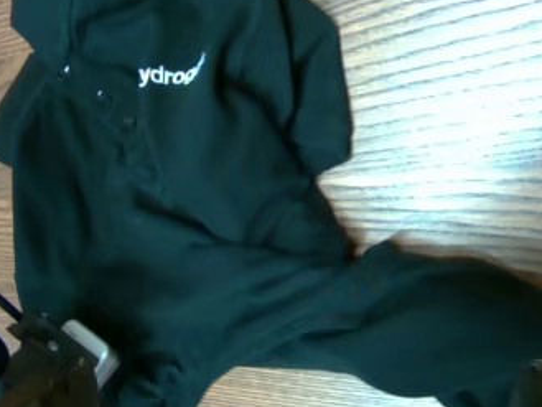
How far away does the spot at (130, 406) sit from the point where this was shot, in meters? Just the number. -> 0.41
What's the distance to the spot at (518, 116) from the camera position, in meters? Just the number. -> 0.29
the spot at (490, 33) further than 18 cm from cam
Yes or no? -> yes
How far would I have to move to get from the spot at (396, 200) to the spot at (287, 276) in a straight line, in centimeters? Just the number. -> 8
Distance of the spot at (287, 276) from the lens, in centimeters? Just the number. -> 34
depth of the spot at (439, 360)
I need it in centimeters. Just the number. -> 30
